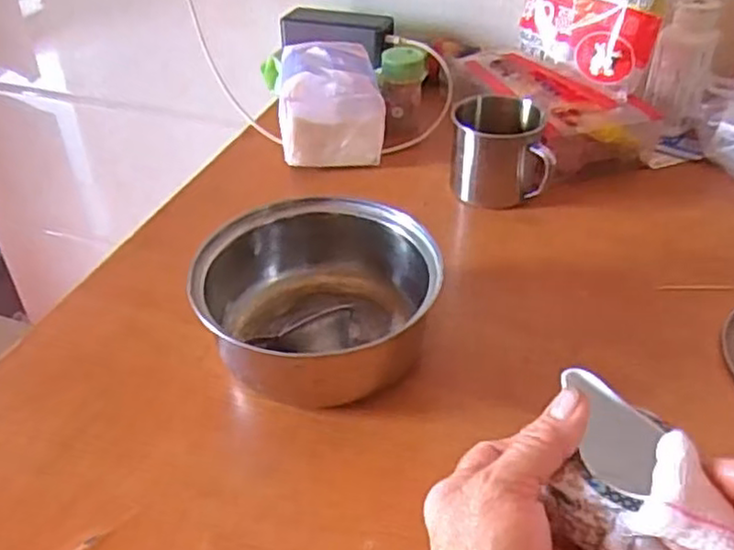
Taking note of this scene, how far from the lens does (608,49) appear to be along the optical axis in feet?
2.24

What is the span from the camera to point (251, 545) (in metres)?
0.40

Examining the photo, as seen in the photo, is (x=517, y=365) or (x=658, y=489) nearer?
(x=658, y=489)

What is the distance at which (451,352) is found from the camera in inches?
19.98

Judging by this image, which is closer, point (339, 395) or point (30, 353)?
point (339, 395)

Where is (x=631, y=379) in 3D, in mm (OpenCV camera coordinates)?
(182, 72, 485)

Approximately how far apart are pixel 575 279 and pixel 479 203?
12.0 centimetres

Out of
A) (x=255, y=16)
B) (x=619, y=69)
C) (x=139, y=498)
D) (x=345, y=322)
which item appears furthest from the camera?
(x=255, y=16)

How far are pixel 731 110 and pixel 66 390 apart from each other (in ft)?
2.19

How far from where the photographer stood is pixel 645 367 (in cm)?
49.3

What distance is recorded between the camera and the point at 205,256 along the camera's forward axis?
480mm

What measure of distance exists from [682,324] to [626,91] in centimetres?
27.3

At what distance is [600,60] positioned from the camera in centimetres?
68.9

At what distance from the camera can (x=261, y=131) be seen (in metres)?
0.76

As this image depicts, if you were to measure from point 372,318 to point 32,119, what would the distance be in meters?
2.09

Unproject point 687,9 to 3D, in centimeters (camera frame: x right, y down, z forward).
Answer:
(31.8, -26.3, 69.9)

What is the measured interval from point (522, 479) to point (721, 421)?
222mm

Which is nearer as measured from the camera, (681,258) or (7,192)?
(681,258)

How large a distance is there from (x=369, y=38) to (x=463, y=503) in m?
0.62

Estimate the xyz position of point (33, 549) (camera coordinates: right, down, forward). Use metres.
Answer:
(-0.186, 0.153, 0.393)

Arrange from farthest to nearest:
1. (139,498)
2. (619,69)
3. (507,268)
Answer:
1. (619,69)
2. (507,268)
3. (139,498)

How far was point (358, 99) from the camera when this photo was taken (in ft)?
2.21

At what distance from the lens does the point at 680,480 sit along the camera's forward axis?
278mm
